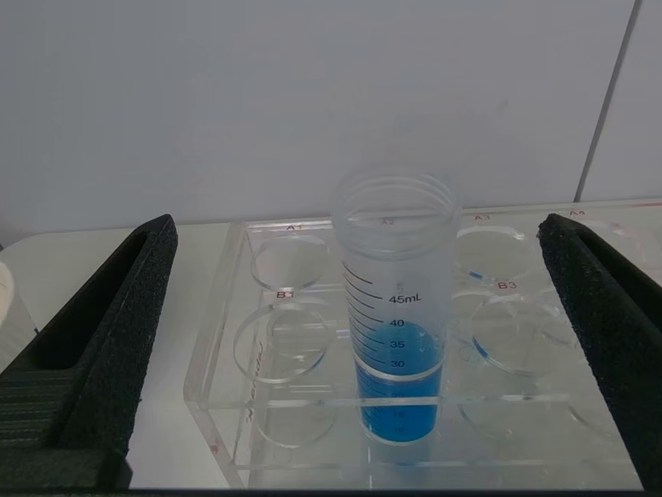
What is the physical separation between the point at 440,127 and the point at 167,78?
15.8 centimetres

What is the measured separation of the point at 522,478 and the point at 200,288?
201mm

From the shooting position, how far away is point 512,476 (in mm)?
189

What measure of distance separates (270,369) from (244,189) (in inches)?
5.04

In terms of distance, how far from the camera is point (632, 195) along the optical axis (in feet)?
0.983

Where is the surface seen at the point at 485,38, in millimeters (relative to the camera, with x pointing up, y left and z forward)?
(109, -80, 238)

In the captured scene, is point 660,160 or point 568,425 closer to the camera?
point 568,425

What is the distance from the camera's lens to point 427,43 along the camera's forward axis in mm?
240

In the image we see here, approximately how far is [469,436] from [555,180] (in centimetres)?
17.5

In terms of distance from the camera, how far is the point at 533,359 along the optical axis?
0.706ft

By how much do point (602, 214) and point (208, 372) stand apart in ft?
0.847

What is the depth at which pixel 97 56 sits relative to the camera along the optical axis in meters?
0.246

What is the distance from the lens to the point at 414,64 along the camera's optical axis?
24.7 centimetres

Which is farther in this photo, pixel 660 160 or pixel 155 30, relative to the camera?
pixel 660 160

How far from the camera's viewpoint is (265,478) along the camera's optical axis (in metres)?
0.197

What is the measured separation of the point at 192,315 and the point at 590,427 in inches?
8.26

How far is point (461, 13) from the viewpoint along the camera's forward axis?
230mm

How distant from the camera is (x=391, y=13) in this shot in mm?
230

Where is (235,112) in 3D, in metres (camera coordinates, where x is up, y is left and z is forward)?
(0.080, 0.056, 0.267)

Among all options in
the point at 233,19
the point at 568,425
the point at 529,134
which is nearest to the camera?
the point at 568,425

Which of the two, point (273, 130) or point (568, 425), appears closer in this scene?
point (568, 425)

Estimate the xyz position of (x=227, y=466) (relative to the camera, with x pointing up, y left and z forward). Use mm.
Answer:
(-95, 46, 202)

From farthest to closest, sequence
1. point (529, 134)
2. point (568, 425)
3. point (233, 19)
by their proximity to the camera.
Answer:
1. point (529, 134)
2. point (233, 19)
3. point (568, 425)
